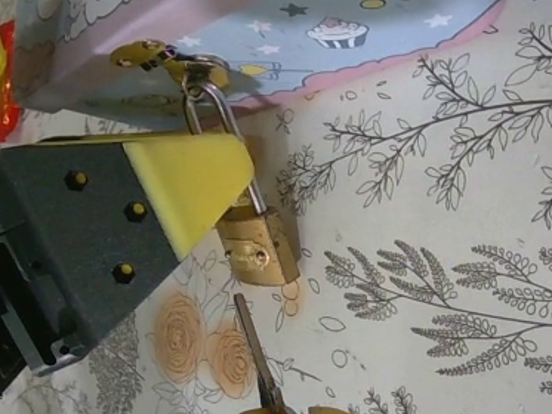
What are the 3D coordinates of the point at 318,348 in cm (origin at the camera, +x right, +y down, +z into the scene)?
(1.4, 4.7, 19.1)

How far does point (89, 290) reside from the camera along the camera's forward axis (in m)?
0.160

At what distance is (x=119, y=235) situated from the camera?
0.530 ft

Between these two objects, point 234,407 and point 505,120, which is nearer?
point 505,120

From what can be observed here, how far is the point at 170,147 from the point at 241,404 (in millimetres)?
105

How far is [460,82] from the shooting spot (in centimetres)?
16.4

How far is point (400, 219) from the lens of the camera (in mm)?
173

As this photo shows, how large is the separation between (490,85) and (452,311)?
6.3cm

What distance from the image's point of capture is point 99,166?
0.525 ft

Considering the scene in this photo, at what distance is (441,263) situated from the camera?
161 mm

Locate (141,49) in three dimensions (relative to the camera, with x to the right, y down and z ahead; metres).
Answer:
(-0.037, -0.043, 0.161)

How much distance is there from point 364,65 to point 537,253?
0.077m

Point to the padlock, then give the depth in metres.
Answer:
(256, 246), 0.193 metres

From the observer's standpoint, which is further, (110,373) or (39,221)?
(110,373)

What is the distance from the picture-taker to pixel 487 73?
0.158 m

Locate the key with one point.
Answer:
[252, 345]

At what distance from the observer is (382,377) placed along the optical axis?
17.1cm

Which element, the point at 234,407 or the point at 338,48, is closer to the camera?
the point at 338,48

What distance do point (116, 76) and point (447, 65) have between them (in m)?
0.099
